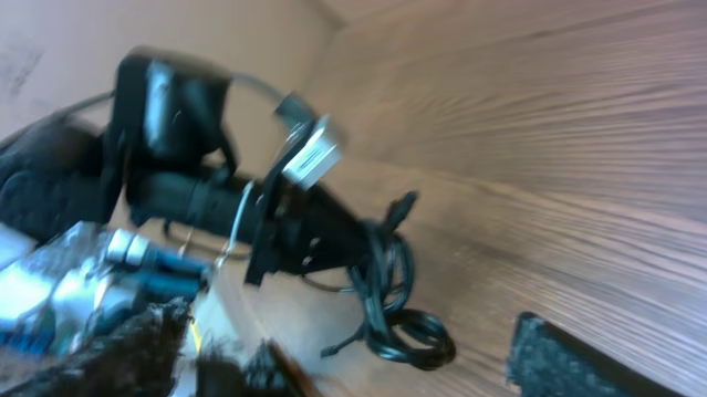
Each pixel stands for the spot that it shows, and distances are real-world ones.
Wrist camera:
How far does the point at x=304, y=83 sit from the point at x=99, y=181?
0.857 m

How far does the point at x=128, y=44 sit from the point at x=696, y=131?
0.990 m

How far does the point at x=464, y=273 sit from the point at x=469, y=107?
0.235 m

The point at x=469, y=107 — depth?
0.500 m

Estimate depth: the point at x=128, y=44.
0.806 m

